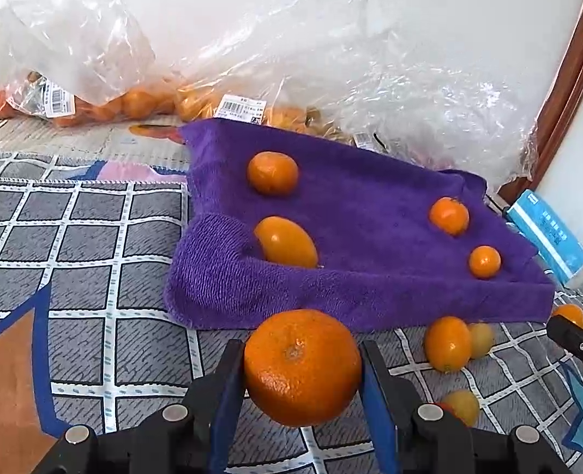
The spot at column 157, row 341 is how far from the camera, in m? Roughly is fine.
Roughly 0.14m.

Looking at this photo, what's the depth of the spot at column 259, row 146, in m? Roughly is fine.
Roughly 0.31m.

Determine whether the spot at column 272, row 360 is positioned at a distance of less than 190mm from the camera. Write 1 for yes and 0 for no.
1

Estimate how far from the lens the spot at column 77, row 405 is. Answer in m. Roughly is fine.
Roughly 0.10m.

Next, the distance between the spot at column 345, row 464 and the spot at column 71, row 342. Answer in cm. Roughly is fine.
Roughly 13cm.

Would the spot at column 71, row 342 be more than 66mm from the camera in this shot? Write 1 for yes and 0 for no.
1

